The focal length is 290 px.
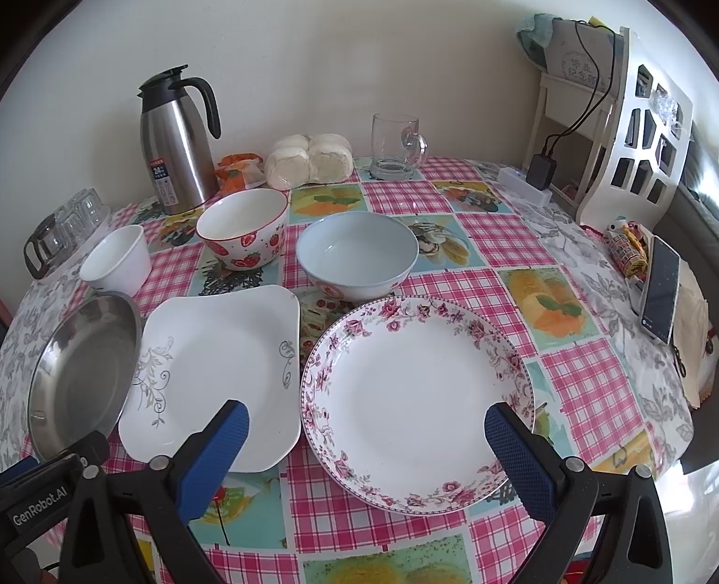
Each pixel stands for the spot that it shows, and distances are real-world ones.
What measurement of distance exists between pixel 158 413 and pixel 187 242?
270 mm

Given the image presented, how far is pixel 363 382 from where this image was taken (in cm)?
22.1

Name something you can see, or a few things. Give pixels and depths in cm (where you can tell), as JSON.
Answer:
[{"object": "flowered round plate", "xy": [415, 400], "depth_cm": 21.1}, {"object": "strawberry bowl", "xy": [244, 227]}, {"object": "square white plate", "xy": [216, 368], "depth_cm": 22.6}, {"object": "pale blue bowl", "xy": [357, 255], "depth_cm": 29.6}]

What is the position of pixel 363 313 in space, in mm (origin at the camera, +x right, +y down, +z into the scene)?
(3, 18, 242)

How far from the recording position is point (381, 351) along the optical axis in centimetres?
24.0

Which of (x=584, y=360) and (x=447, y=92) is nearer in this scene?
(x=584, y=360)

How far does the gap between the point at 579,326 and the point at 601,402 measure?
0.323ft

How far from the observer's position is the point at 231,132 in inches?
19.90

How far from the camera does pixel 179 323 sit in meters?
0.245

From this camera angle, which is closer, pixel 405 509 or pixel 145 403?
pixel 405 509

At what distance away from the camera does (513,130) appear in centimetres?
56.6

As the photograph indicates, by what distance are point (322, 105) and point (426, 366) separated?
0.554m

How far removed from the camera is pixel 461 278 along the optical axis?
1.017 feet

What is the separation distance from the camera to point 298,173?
1.442 ft

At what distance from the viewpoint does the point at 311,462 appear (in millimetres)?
180

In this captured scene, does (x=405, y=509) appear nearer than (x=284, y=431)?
Yes

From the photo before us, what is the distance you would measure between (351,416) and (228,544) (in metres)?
0.144

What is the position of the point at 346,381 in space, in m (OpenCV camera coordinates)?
(-0.011, 0.071, 0.219)
